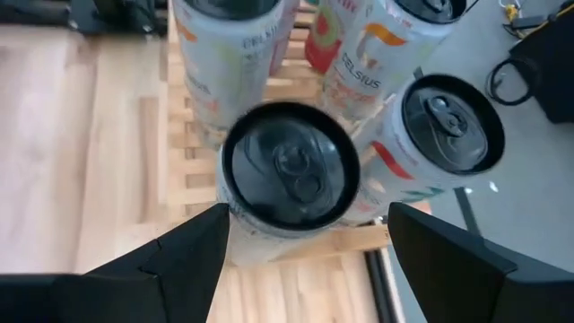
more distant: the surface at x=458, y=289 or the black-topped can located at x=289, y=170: The black-topped can located at x=289, y=170
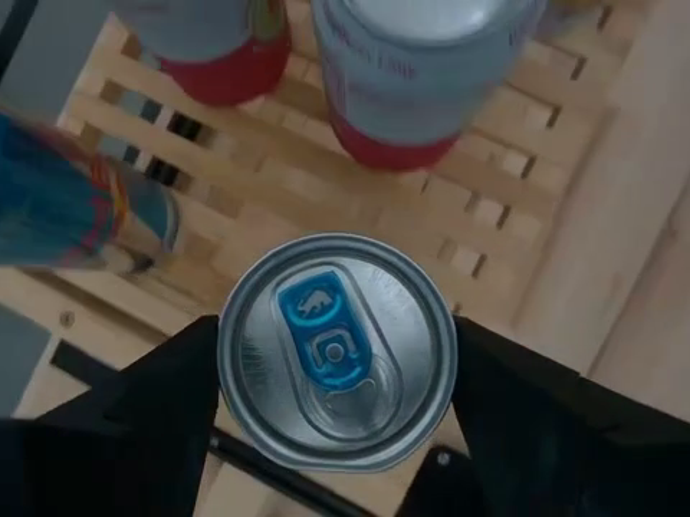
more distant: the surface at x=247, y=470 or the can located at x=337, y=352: The surface at x=247, y=470
